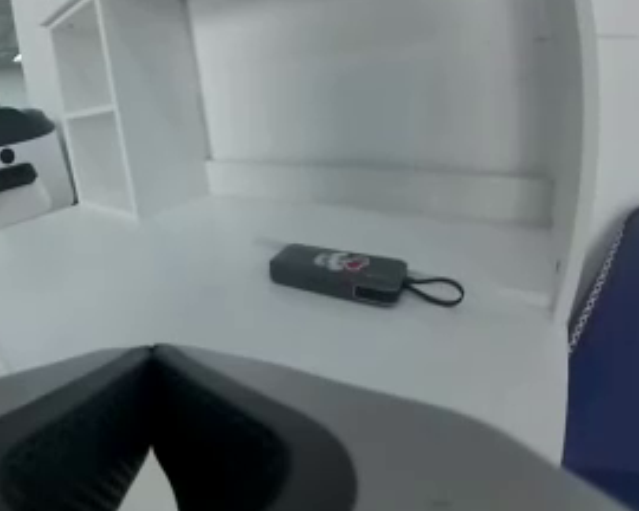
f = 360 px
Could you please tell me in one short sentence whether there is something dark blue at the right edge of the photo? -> Yes, there is something dark blue at the right edge.
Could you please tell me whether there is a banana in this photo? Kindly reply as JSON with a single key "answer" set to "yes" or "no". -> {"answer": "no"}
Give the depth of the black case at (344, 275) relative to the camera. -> Its depth is about 448 mm.
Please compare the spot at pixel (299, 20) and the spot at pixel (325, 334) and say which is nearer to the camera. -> The spot at pixel (325, 334) is closer to the camera.
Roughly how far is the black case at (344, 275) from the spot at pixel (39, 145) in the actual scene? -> About 1118 mm apart.
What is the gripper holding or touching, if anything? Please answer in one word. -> Nothing
